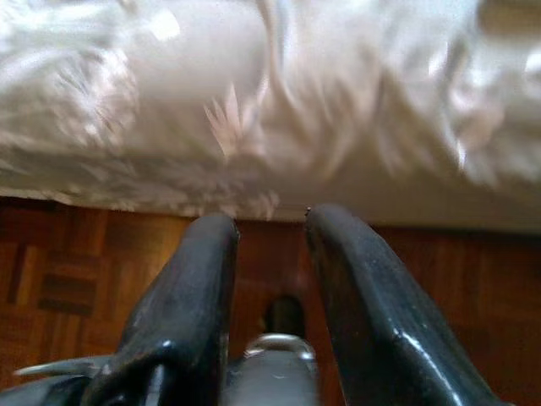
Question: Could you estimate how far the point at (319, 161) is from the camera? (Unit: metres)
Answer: 0.301 metres or so.

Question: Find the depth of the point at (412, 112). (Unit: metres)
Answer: Roughly 0.266 metres from the viewpoint.

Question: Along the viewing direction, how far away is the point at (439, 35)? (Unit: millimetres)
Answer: The camera is 257 millimetres from the point at (439, 35).

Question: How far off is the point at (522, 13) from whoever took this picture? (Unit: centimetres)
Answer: About 24.6 centimetres from the camera.

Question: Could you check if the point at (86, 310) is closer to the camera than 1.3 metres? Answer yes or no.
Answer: Yes.

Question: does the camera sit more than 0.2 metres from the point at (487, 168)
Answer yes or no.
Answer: Yes.

